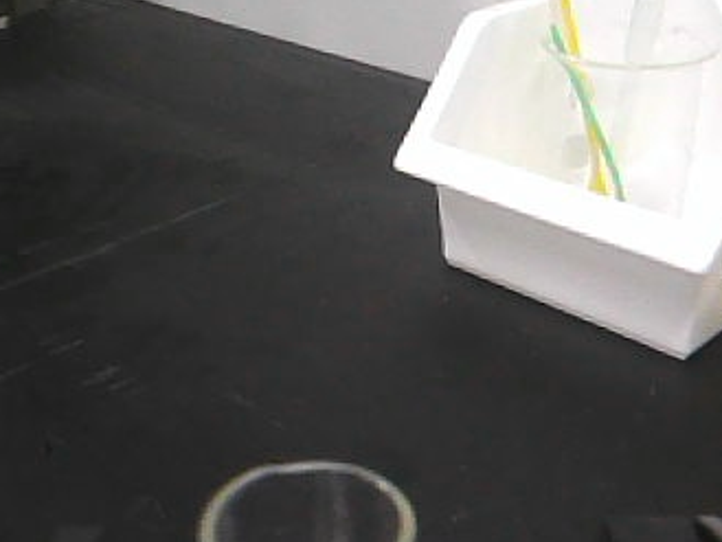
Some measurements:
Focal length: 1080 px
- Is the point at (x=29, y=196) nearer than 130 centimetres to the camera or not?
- Yes
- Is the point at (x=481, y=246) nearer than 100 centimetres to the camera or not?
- Yes
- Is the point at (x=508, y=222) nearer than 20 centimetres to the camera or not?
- No
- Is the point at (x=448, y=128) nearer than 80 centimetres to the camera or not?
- Yes
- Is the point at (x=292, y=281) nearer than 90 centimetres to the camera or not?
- Yes
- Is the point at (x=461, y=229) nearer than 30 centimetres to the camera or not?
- No
